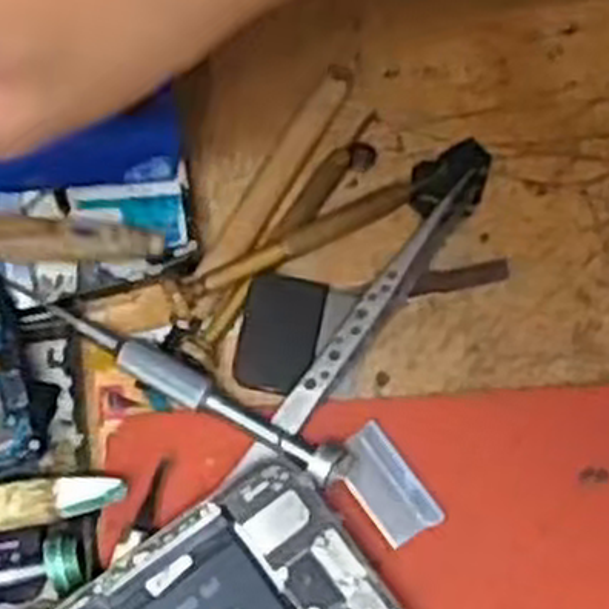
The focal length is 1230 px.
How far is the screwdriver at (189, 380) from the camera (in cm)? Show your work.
Opposite edges: (6, 283), (346, 466)
Physical size across the view ~ 12.3 cm
Size in the image = sqrt((346 - 6)**2 + (466 - 283)**2) = 386 px
Distance from the camera = focal length * physical size / size in the image = 1230 * 12.3 / 386 = 39.2 cm
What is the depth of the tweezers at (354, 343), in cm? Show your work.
Opposite edges: (478, 170), (248, 467)
Physical size across the view ~ 12.4 cm
Size in the image = sqrt((478 - 248)**2 + (467 - 170)**2) = 376 px
Distance from the camera = focal length * physical size / size in the image = 1230 * 12.4 / 376 = 40.6 cm
